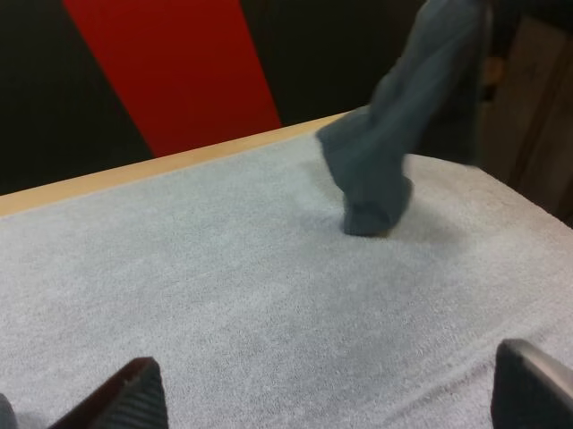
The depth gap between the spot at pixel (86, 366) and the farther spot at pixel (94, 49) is 0.47 m.
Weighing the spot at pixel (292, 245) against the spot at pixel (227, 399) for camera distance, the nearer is the spot at pixel (227, 399).
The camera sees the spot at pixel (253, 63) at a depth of 1.13 m.
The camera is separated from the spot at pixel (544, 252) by 0.64 m.
